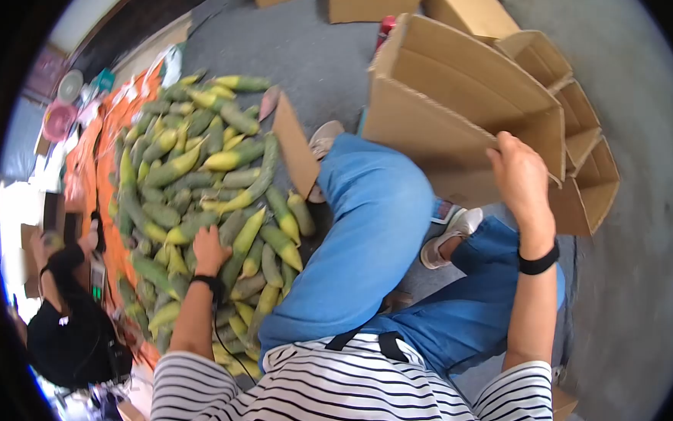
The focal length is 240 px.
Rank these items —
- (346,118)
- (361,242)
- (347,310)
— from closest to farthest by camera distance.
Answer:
(361,242)
(347,310)
(346,118)

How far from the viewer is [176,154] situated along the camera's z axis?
61.8cm

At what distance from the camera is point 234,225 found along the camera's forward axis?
58.8 centimetres

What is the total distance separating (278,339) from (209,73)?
1030 mm

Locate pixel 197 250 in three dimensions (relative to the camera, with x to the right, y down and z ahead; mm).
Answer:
(-331, 91, 481)

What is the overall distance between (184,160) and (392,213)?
2.035 ft

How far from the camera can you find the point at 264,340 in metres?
0.376

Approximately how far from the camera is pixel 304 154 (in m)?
0.559

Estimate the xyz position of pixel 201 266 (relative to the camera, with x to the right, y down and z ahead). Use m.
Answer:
(-0.298, 0.118, 0.446)

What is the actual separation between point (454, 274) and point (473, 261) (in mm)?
264

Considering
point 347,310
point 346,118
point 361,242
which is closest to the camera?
point 361,242

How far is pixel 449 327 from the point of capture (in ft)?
1.104

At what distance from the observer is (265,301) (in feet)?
2.050

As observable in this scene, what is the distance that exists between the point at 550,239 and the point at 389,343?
10.45 inches

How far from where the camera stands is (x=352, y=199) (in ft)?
0.980

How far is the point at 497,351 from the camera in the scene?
0.260m

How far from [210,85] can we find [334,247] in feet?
2.530

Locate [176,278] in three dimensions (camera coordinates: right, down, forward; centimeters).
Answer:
(-41.6, 16.8, 48.5)

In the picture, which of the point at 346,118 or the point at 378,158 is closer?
the point at 378,158

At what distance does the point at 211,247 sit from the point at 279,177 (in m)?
0.322

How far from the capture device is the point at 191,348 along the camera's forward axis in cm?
27.0
